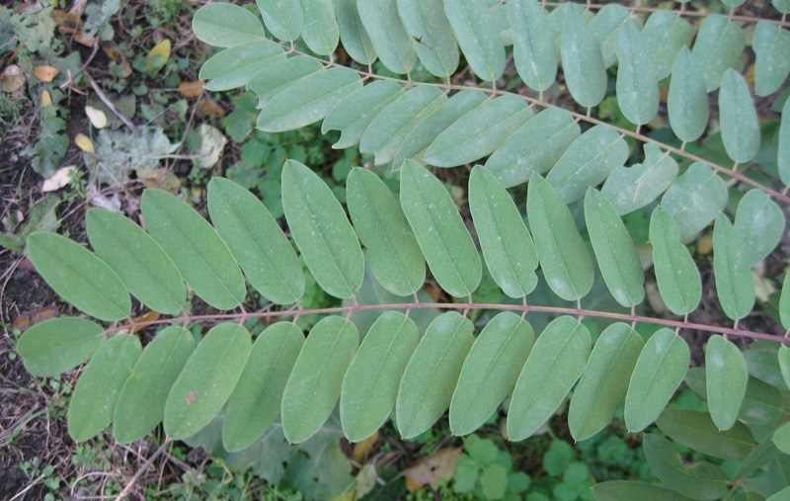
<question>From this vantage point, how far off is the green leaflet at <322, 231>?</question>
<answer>6.4 in.</answer>
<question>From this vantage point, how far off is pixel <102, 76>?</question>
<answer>10.9 in.</answer>
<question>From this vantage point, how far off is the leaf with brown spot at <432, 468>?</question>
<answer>10.6 in.</answer>
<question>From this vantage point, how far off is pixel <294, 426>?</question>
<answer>6.2 in.</answer>
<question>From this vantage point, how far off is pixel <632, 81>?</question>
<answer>7.2 in.</answer>
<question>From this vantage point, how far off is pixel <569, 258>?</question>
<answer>6.6 in.</answer>
